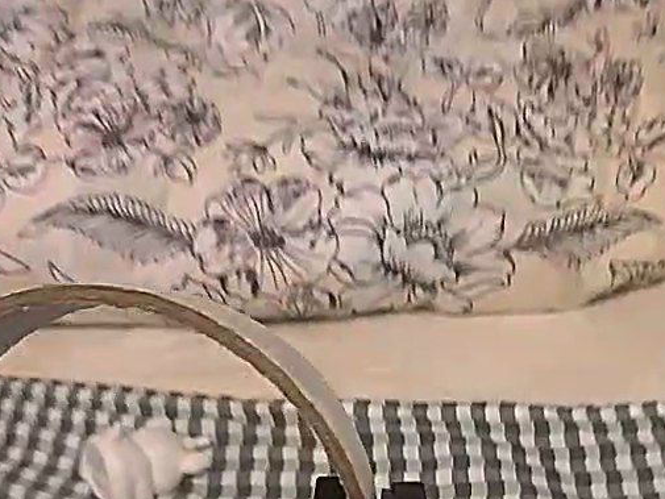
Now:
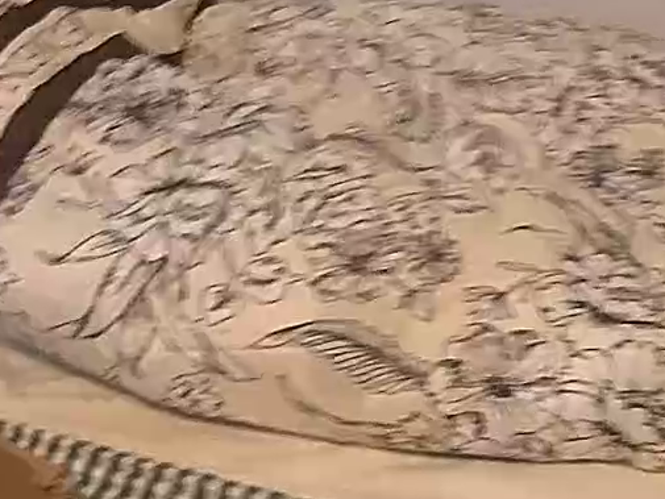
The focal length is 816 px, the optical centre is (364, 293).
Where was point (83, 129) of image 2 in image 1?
out of view
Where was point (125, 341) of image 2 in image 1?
out of view
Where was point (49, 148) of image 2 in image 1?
out of view
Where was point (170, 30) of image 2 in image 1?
out of view
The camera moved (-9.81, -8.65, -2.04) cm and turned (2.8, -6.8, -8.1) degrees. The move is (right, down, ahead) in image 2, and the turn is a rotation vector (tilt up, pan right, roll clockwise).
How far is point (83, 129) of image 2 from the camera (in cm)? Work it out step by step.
Same point in image 1: out of view, so can't triangulate
Depth ≈ 67.1 cm
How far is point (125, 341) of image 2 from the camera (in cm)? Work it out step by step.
Same point in image 1: out of view, so can't triangulate
Depth ≈ 63.5 cm
